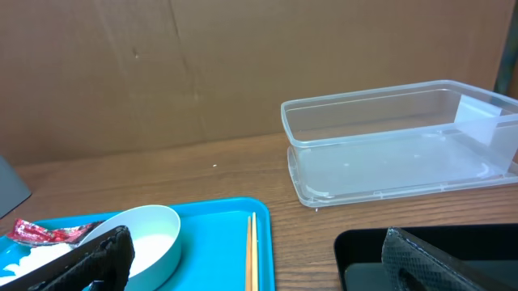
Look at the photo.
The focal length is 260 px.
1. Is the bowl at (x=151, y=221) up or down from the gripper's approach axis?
down
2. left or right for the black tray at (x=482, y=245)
right
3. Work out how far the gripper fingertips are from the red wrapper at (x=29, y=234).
43.1 cm
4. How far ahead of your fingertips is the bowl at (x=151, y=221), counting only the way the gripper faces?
20.8 cm
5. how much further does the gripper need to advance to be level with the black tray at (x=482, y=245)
12.1 cm
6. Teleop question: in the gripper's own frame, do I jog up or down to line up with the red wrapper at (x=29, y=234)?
down
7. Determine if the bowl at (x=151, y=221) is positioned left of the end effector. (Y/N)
Y
